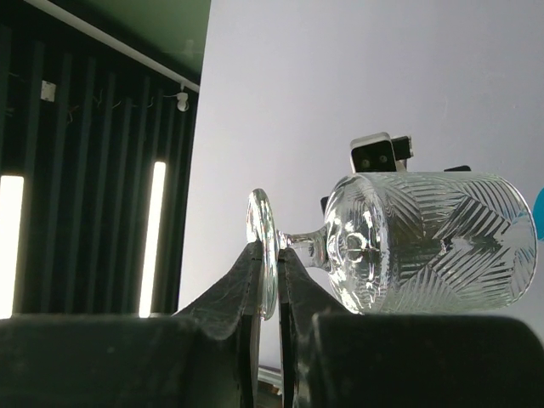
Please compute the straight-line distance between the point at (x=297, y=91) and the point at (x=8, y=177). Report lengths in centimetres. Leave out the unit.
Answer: 133.8
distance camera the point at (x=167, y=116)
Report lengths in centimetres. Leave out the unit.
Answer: 240.1
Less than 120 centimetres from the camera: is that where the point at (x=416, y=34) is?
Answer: yes
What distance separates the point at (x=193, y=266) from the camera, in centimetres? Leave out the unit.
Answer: 101.8
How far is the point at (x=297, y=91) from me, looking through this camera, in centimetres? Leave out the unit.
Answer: 91.2
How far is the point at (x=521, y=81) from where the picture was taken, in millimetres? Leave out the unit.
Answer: 760
